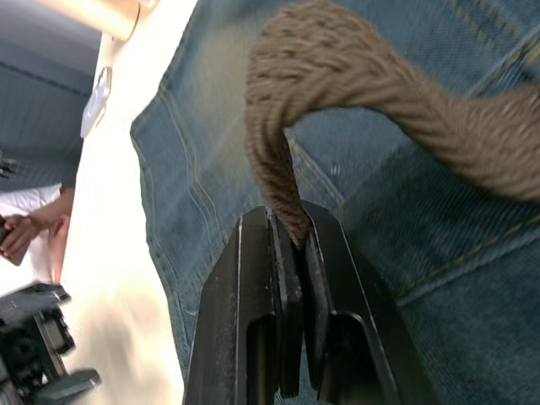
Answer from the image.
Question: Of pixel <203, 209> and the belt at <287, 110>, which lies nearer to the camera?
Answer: The belt at <287, 110>

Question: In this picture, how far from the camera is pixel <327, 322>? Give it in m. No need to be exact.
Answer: 0.06 m

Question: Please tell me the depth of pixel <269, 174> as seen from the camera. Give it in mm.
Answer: 63 mm

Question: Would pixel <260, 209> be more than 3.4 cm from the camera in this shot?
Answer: Yep

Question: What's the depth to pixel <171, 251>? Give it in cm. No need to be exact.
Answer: 26 cm

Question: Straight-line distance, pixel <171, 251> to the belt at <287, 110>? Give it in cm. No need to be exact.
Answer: 22 cm

